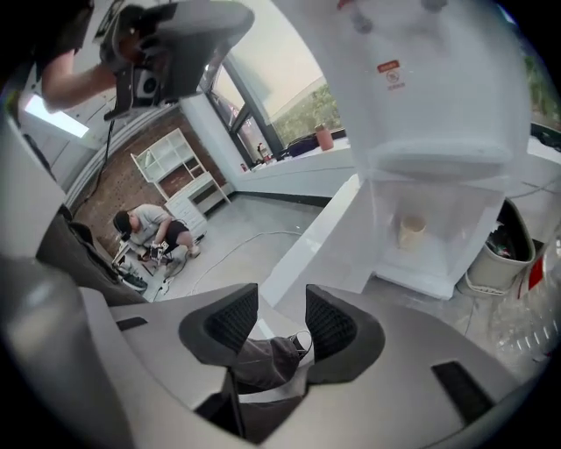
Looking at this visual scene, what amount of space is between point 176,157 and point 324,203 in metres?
3.075

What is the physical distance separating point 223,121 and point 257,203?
154.0 cm

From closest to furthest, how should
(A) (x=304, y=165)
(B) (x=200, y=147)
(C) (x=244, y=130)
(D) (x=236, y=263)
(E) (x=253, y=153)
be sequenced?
1. (A) (x=304, y=165)
2. (D) (x=236, y=263)
3. (C) (x=244, y=130)
4. (E) (x=253, y=153)
5. (B) (x=200, y=147)

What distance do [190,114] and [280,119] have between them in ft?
6.917

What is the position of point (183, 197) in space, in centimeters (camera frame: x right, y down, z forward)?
(-188.3, -46.0, 219.8)

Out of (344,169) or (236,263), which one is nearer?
(344,169)

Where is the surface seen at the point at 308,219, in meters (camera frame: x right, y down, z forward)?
(0.180, -0.014, 0.890)

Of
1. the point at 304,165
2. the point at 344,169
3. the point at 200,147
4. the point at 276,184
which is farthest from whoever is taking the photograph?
the point at 200,147

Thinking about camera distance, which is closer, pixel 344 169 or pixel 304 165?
pixel 344 169

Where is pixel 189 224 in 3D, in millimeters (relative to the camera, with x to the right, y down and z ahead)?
(-1816, 48, 2324)

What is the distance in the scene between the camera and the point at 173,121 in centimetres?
199.5

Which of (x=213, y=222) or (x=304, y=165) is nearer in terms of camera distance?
(x=304, y=165)

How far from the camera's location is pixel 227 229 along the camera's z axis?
1.566m

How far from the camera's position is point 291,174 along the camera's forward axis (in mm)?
917

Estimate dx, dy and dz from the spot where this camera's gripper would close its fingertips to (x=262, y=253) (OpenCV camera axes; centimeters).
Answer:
(-12.3, 16.0, 77.7)

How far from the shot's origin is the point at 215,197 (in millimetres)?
2814

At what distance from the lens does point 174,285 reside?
115.6 cm

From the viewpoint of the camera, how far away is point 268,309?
1.785 feet

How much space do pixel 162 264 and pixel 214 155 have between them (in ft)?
7.108

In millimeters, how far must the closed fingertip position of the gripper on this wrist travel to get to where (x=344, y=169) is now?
625

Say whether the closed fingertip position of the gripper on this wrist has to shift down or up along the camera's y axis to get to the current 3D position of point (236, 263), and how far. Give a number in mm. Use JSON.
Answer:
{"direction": "down", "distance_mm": 259}

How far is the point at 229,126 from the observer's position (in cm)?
181.8

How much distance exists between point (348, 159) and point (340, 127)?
51.4 centimetres

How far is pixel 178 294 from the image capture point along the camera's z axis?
985 millimetres

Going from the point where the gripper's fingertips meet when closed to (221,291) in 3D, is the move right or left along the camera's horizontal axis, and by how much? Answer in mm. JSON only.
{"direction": "left", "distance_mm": 29}

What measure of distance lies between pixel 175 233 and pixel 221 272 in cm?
84.9

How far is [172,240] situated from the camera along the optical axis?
4.169 ft
